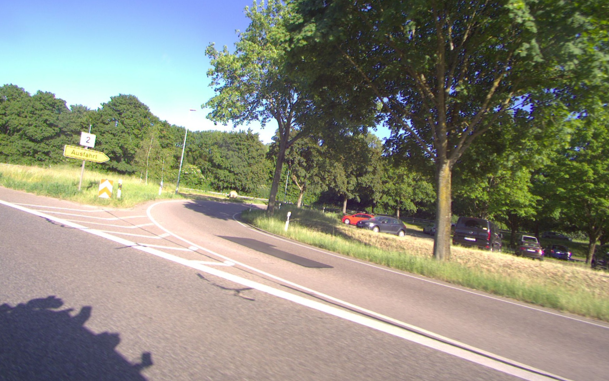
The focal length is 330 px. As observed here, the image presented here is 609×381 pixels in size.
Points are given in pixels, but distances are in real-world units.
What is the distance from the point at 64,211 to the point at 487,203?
3092cm

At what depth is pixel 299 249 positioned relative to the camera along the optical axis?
11650 millimetres

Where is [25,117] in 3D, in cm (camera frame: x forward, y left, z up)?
(6446, 5394, 1348)

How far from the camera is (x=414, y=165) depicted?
16.7 metres

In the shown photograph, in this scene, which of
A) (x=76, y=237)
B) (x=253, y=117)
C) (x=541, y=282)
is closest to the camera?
(x=76, y=237)

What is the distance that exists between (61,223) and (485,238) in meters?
18.4

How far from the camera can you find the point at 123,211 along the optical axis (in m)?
13.4

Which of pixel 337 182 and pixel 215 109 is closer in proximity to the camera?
pixel 215 109

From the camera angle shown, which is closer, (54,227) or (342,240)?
(54,227)

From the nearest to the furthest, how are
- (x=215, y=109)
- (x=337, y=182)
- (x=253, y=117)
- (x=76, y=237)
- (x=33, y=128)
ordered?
(x=76, y=237)
(x=215, y=109)
(x=253, y=117)
(x=337, y=182)
(x=33, y=128)

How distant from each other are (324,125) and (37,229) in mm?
12998

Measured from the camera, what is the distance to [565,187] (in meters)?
27.7

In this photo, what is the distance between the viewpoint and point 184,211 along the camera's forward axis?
19.9 m

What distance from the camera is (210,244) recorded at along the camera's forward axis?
30.0 ft

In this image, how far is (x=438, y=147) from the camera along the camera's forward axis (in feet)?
37.9

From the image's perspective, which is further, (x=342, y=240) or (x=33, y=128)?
(x=33, y=128)

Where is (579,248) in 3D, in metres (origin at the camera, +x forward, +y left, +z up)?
(47.56, -39.80, -8.12)

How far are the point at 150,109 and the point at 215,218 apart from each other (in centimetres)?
6074

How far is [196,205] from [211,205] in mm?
4216

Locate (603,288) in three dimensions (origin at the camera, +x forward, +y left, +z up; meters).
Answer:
(9.56, -8.72, -2.75)

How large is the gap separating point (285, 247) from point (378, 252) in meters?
3.22

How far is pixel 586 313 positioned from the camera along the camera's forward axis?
716cm

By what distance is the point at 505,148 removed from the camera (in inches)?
580
